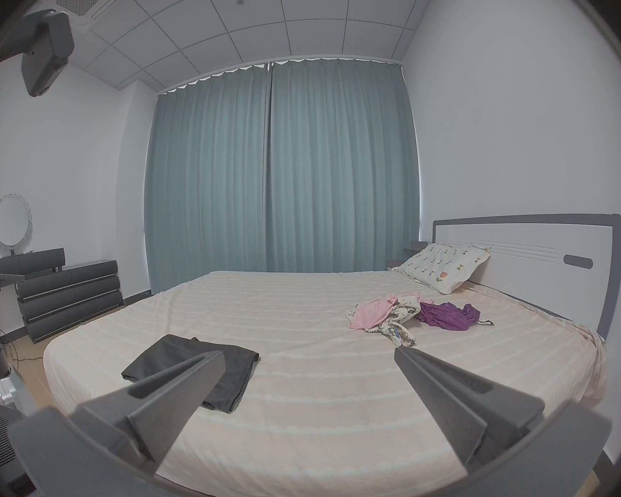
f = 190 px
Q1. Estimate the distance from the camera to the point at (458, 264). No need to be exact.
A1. roughly 1.0 meters

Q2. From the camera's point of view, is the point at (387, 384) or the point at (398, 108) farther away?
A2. the point at (398, 108)

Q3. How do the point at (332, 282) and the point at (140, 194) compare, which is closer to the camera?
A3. the point at (332, 282)

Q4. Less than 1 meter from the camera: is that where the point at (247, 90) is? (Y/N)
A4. N

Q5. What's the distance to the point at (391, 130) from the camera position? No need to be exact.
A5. roughly 1.8 meters

